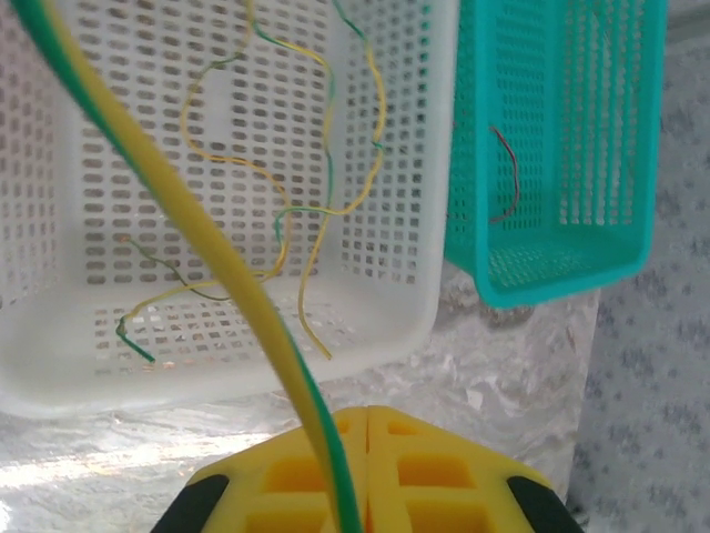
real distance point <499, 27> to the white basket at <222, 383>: 17.4 inches
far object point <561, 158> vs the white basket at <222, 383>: Point <561, 158>
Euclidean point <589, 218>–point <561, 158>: 3.1 inches
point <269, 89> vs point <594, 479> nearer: Point <269, 89>
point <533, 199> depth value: 20.1 inches
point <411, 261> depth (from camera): 12.5 inches
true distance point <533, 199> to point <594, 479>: 18.6 inches
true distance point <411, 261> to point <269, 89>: 6.7 inches
